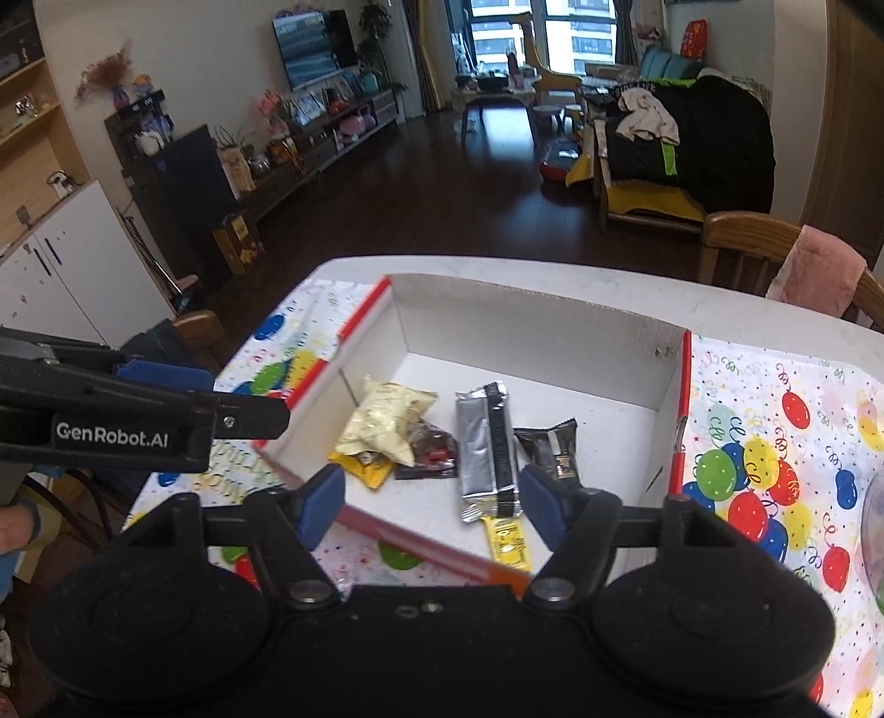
To grasp the silver packet, what opening width is needed?
Answer:
Approximately 44 mm.
